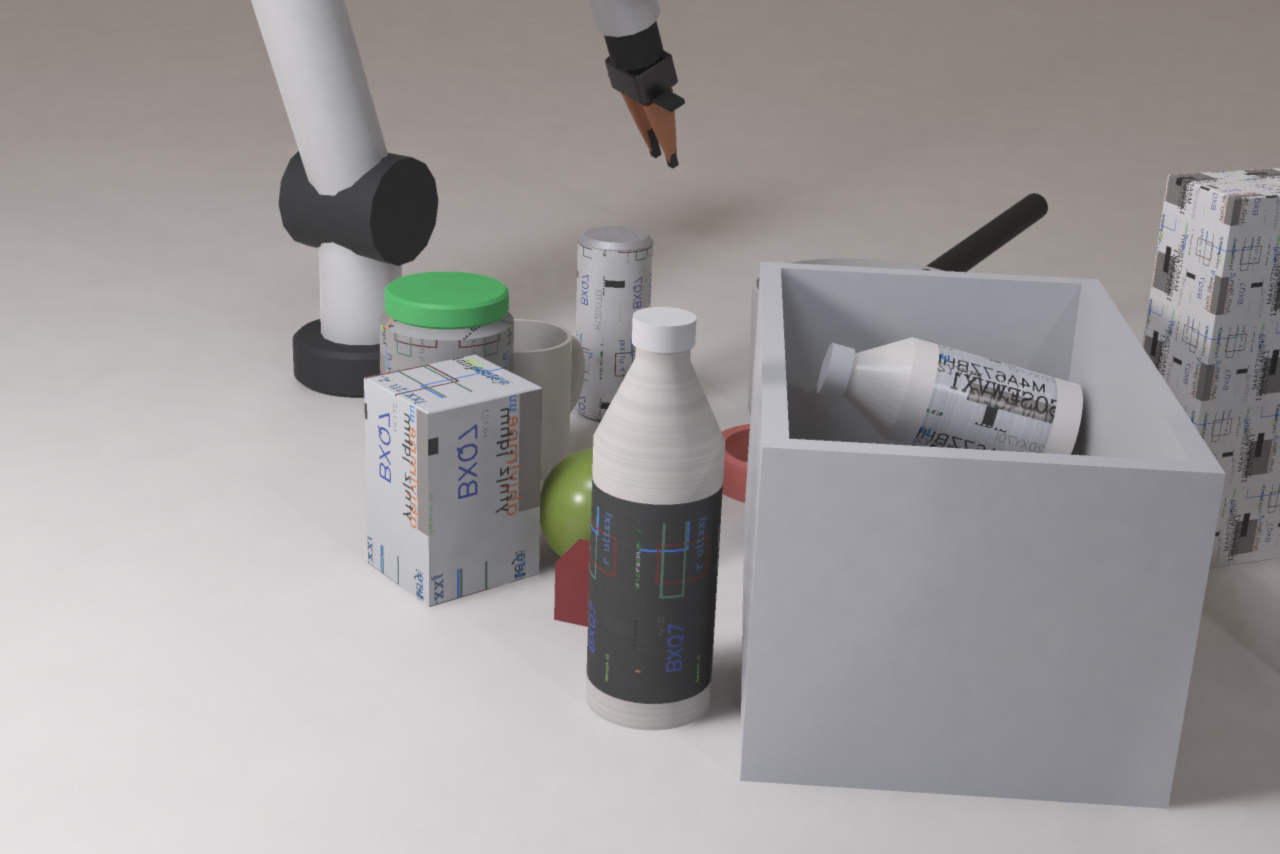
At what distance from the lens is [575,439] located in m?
1.222

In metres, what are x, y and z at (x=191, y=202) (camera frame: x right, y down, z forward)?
(-0.463, -0.232, 1.800)

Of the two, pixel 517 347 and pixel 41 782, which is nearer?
pixel 41 782

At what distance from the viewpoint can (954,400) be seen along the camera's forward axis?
966 mm

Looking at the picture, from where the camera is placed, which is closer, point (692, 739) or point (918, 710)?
point (918, 710)

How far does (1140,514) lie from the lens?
762 mm

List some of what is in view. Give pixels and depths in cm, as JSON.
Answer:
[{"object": "can", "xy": [609, 309], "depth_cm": 121.9}, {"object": "bottle", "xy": [655, 535], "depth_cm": 82.4}]

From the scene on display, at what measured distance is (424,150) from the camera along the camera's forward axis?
6.792 ft

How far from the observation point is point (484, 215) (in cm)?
179.5

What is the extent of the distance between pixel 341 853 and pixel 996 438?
1.410ft

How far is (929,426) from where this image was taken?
3.184ft

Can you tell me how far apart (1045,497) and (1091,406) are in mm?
230

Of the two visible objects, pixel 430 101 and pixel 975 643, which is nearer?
pixel 975 643

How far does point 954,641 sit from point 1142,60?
2.349 m

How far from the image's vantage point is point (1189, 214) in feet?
3.293

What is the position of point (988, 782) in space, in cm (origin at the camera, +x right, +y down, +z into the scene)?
(16.3, 16.6, 81.5)

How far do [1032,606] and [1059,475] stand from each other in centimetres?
6.4

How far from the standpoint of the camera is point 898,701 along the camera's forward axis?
0.803 m
